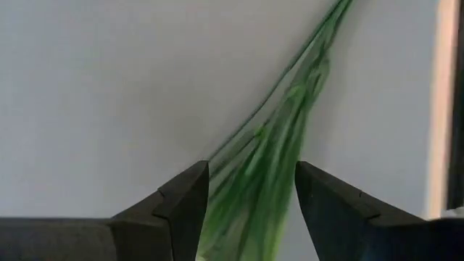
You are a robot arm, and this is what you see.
Operator: The stem @ [268, 159]: still ahead of the fingertips after they advance 1.2 cm in the direction they face?
[A] No
[B] Yes
Robot: B
Operator: How far left or right should I steer the arm to line up with the stem @ [268, 159]?
Robot: Right by 1.0 cm.
